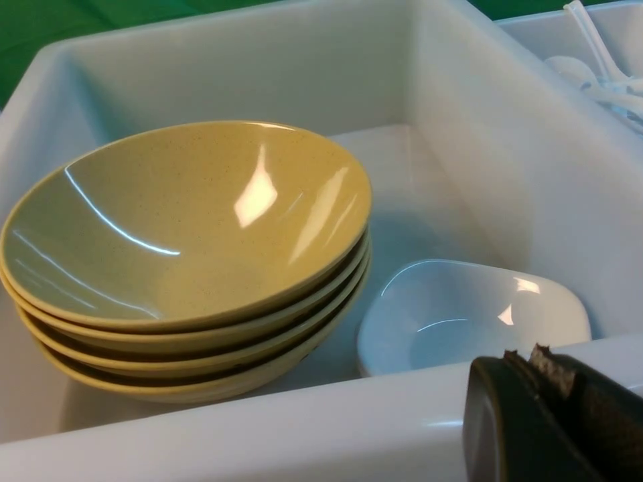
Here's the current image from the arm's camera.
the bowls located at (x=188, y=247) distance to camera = 45.8 cm
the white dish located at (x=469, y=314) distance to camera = 40.7 cm
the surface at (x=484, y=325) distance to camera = 40.0 cm
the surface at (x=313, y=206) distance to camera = 43.8 cm
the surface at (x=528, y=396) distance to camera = 10.0 cm
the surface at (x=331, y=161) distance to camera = 43.1 cm
